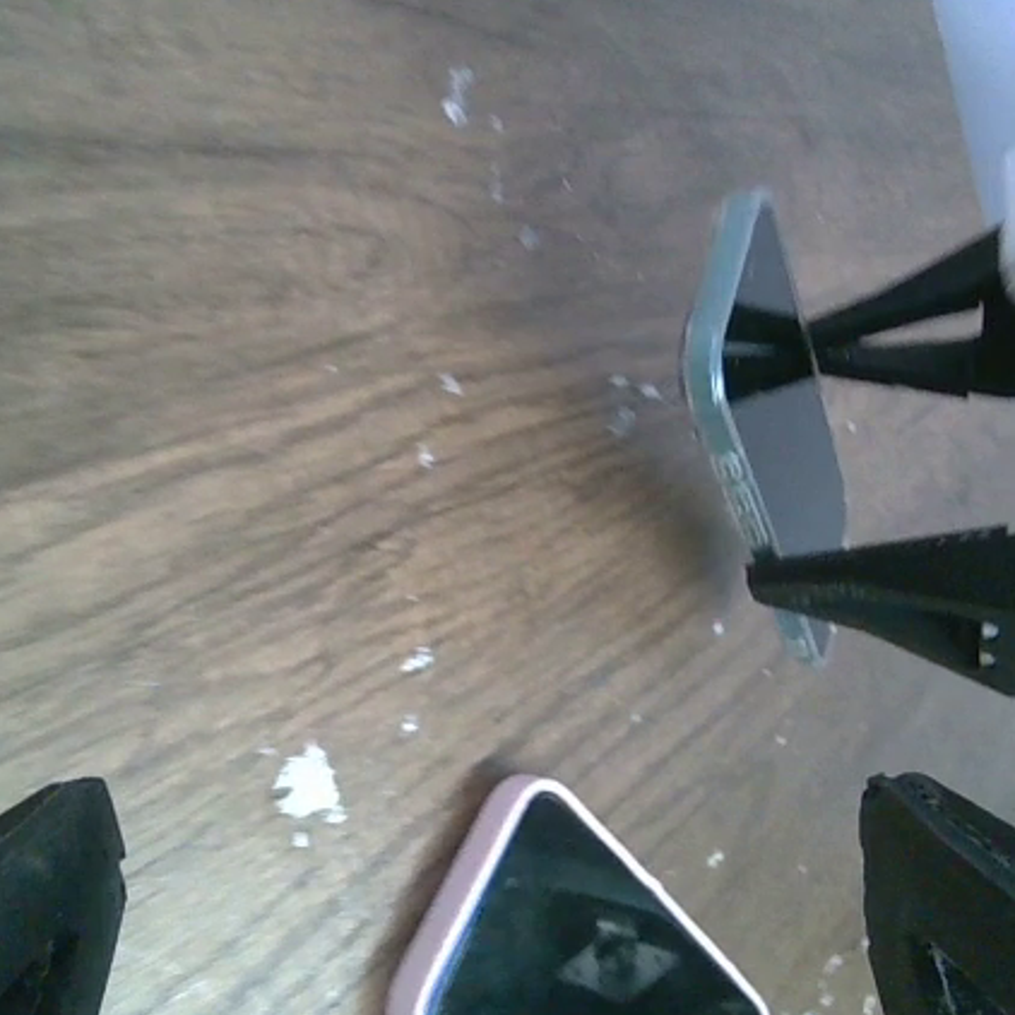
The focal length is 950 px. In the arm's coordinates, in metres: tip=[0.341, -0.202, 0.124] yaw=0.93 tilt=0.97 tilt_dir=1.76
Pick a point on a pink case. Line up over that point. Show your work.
Pink case: at (453, 910)
Where the gripper would land: (62, 778)
Error right in the picture: about 0.091 m
Error up in the picture: about -0.035 m
Picture right, in the arm's axes = (cos(yaw), sin(yaw)) = (cos(0.93), sin(0.93)) = (0.598, 0.802)
Picture up, in the arm's axes = (-sin(yaw), cos(yaw)) = (-0.802, 0.598)
Move = error right * picture right + error up * picture up = 0.091 * (0.598, 0.802) + (-0.035) * (-0.802, 0.598) = (0.082, 0.052) m
Target = tip + move = (0.341, -0.202) + (0.082, 0.052) = (0.423, -0.150) m
Length of the move = sqrt(0.082^2 + 0.052^2) = 0.097 m
Lined up already (within 0.02 m)? 0.097 >= 0.02, so no
